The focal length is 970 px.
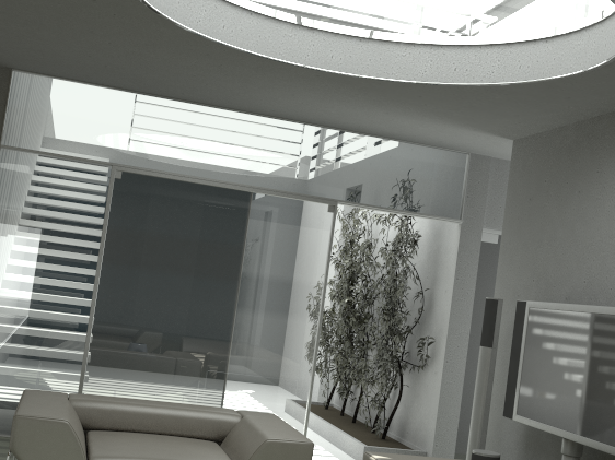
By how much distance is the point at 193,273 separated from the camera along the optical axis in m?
7.55

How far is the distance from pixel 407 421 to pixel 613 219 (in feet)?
11.5

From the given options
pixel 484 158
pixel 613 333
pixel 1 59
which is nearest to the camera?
pixel 613 333

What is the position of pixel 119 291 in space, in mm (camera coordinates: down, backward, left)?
(465, -7413, 1419)

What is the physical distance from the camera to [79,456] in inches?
184

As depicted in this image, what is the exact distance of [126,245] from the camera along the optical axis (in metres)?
7.44

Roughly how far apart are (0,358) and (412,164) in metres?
3.56

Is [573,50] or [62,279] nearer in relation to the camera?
[573,50]

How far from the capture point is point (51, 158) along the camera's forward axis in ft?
24.2

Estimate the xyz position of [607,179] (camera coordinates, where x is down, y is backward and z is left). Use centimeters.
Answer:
(-31, -592, -185)

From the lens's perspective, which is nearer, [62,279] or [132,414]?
[132,414]

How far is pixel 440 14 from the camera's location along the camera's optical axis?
544cm

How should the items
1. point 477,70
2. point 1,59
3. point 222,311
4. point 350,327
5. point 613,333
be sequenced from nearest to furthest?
point 613,333 < point 477,70 < point 1,59 < point 222,311 < point 350,327

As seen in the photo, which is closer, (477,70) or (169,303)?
(477,70)

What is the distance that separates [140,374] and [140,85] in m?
2.18

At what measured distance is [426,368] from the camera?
832 cm

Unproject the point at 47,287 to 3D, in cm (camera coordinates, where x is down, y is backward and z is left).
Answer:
(43, -733, 194)

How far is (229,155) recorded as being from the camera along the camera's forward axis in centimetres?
769

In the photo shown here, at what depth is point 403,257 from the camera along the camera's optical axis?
860cm

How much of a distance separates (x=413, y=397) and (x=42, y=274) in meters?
3.40

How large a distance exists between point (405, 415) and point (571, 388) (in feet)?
11.0

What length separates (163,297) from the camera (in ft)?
24.6

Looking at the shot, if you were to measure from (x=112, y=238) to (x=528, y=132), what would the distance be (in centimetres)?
320
